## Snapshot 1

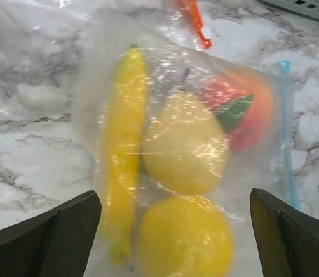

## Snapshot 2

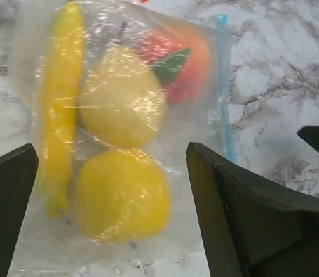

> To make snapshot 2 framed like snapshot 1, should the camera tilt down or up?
up
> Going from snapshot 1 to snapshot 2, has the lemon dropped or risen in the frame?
risen
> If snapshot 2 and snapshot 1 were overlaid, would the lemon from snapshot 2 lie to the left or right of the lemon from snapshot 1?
left
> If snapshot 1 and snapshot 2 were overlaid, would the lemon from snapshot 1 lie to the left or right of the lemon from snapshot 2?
right
